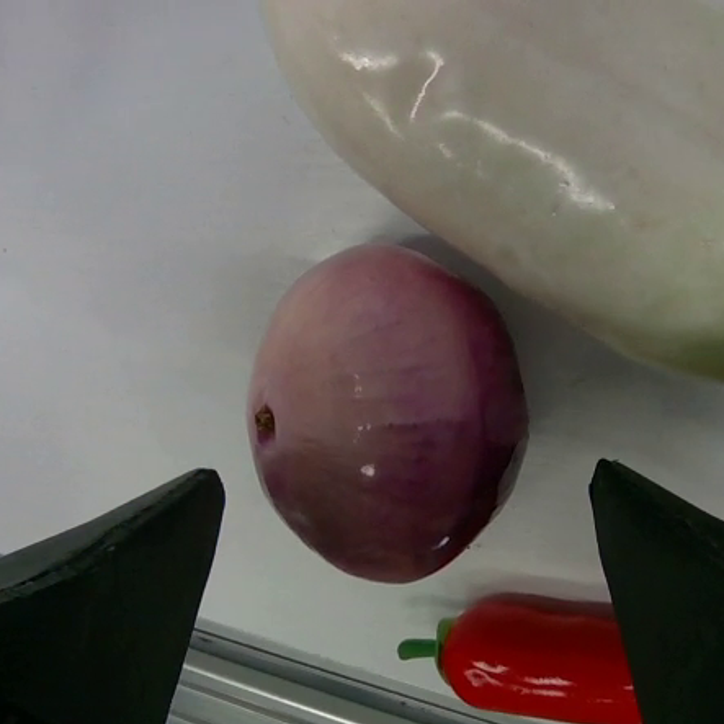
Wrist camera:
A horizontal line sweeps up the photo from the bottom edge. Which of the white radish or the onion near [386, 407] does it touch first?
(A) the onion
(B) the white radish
A
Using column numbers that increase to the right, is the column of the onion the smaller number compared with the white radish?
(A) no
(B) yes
B
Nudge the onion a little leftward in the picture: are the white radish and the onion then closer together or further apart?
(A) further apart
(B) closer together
A
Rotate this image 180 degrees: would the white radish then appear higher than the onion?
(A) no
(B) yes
A
